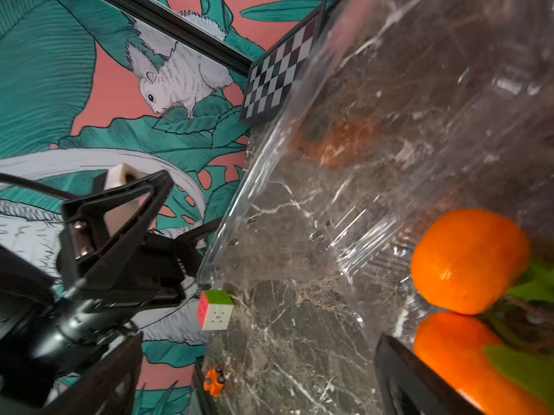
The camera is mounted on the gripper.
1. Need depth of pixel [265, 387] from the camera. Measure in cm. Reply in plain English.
Pixel [265, 387] lies at roughly 34.4 cm from the camera.
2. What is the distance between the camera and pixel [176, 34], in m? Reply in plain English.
Relative to the camera, pixel [176, 34] sits at a depth of 0.512 m.
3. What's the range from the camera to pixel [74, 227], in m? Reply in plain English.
Along the camera's viewing axis, pixel [74, 227] is 0.142 m out.
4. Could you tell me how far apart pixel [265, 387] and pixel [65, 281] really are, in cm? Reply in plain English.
Straight-line distance, pixel [265, 387] to pixel [65, 281]: 32.0 cm.
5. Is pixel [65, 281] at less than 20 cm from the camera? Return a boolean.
True
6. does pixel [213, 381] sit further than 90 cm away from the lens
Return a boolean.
False
